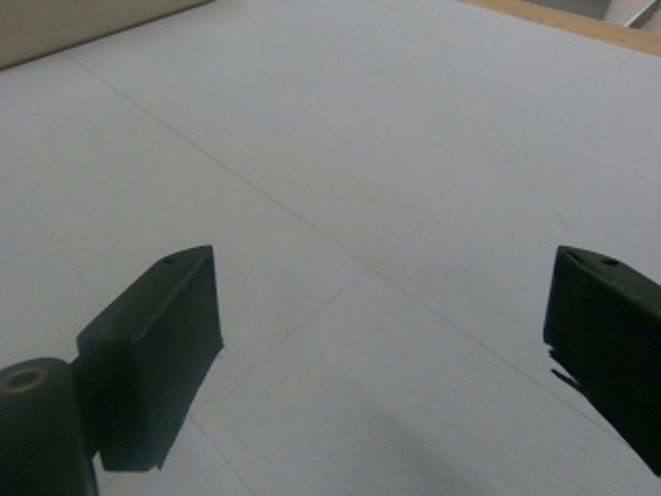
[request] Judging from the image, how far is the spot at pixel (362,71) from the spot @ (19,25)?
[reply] Roughly 251 millimetres
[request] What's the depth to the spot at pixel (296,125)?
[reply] Roughly 278 millimetres
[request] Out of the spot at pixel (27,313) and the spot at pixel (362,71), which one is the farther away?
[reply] The spot at pixel (362,71)
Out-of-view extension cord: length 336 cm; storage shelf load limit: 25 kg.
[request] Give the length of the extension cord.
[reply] The extension cord is 336 cm long.
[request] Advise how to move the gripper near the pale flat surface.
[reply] Lower it slowly and stop before the fingertips press or scrape against the surface.
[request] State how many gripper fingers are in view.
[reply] Two gripper fingers
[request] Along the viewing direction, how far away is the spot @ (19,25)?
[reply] Roughly 329 millimetres
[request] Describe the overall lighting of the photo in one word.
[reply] Dim
